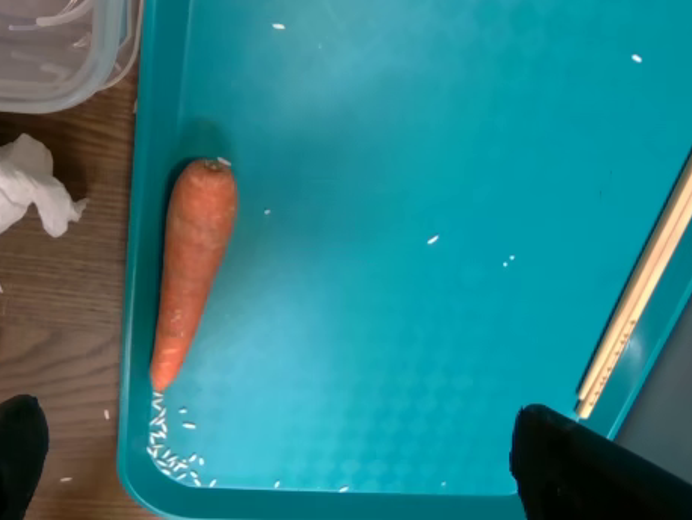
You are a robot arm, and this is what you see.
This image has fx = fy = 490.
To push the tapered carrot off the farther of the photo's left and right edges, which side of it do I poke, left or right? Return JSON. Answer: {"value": "left"}
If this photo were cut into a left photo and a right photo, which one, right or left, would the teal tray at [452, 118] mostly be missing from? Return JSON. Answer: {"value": "left"}
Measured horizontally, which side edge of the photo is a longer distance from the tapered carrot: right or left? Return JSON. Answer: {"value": "right"}
